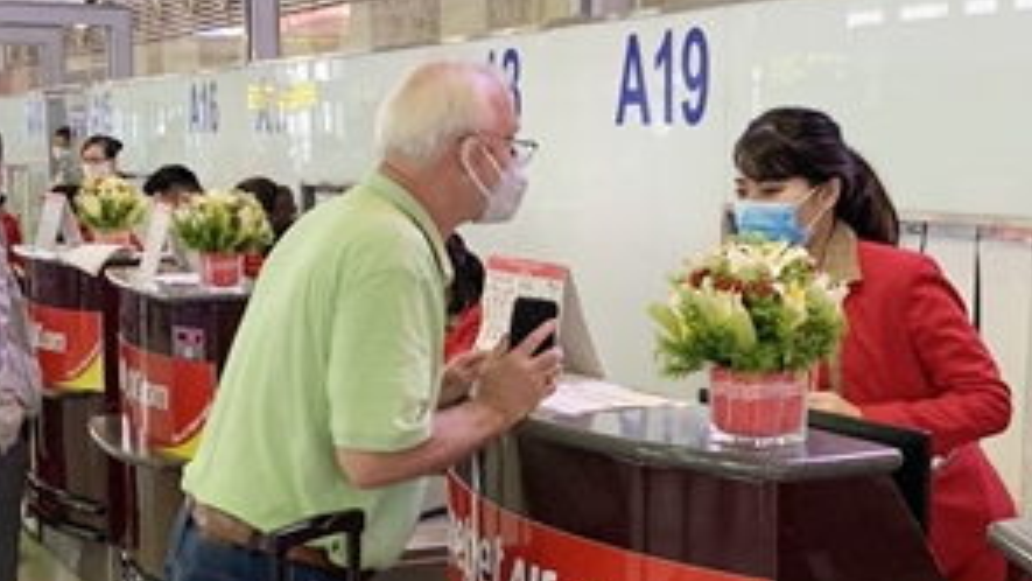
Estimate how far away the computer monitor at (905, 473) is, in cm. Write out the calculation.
Edges: (809, 413), (930, 526)
Physical size ≈ 24.4 cm
Size in the image = sqrt((930 - 809)^2 + (526 - 413)^2) = 166 px
Focal length ≈ 1680 px
Distance = focal length * physical size / size in the image = 1680 * 24.4 / 166 = 246.9 cm
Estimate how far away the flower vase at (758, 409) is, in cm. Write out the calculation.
Edges: (707, 408), (809, 408)
Physical size ≈ 14.4 cm
Size in the image = 809 - 707 = 102 px
Distance = focal length * physical size / size in the image = 1680 * 14.4 / 102 = 237.2 cm
